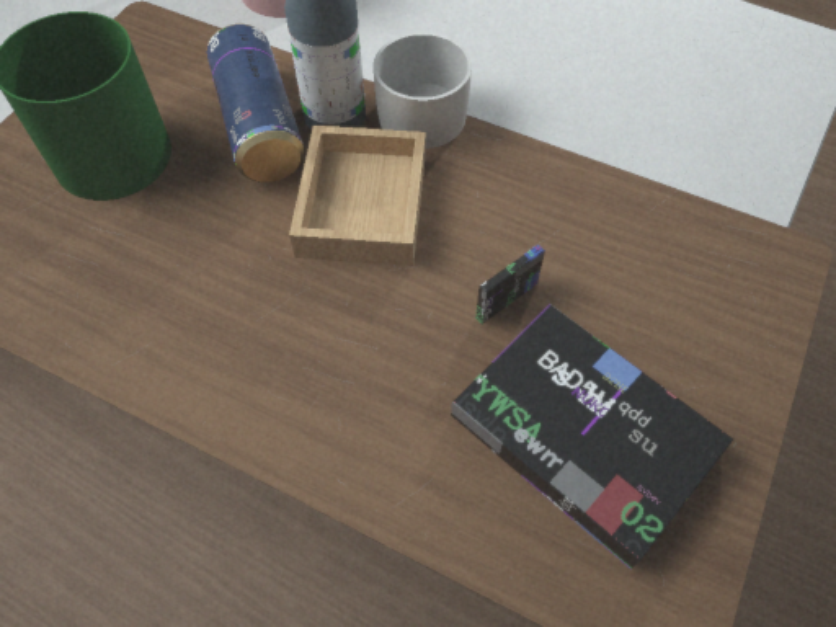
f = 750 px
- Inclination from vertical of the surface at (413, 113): 1 degree
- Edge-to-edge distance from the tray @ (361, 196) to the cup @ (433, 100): 0.7 cm
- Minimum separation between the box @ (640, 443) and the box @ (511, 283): 2.6 cm
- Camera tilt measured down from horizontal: 59 degrees
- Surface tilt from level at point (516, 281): 89 degrees
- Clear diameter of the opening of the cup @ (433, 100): 7.1 cm
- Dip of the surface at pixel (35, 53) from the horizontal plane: 90 degrees
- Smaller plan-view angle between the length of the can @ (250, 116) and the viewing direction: 17 degrees
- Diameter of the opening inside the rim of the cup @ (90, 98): 9.1 cm
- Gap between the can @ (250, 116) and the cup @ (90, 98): 4.7 cm
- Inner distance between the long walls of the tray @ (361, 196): 7.4 cm
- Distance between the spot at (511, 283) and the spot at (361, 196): 14.4 cm
